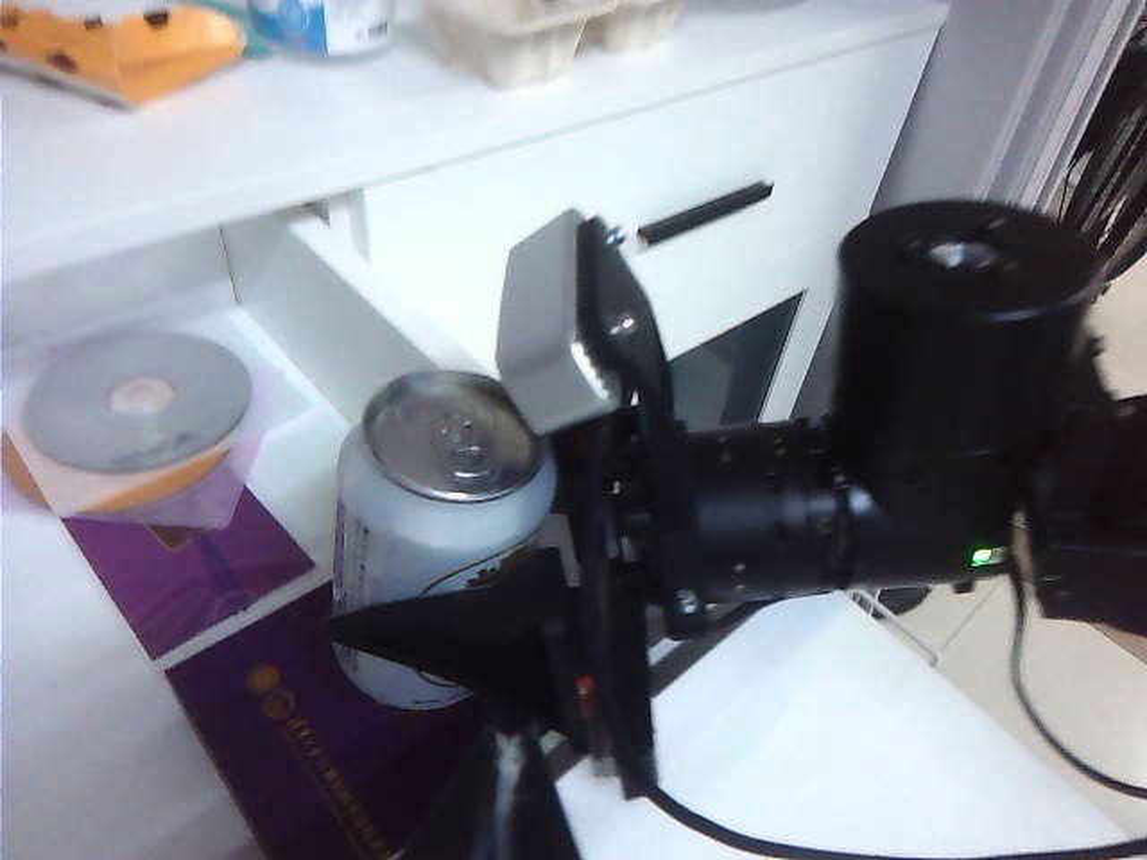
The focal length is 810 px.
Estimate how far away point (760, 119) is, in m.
0.648
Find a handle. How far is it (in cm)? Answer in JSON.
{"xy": [742, 197], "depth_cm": 67.9}
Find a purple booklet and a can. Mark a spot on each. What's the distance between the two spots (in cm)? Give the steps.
Purple booklet: pixel (176, 581), depth ≈ 40.1 cm
Can: pixel (328, 27), depth ≈ 47.0 cm
Offset across the image ≈ 31.0 cm
Depth offset = 47.0 - 40.1 = 6.9 cm
Total distance = sqrt(offset across the image^2 + depth offset^2) = sqrt(31.0^2 + 6.9^2) = 31.8 cm
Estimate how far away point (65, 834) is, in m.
0.316
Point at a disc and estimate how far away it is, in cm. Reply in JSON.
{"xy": [140, 402], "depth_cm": 44.2}
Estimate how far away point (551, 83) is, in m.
0.515
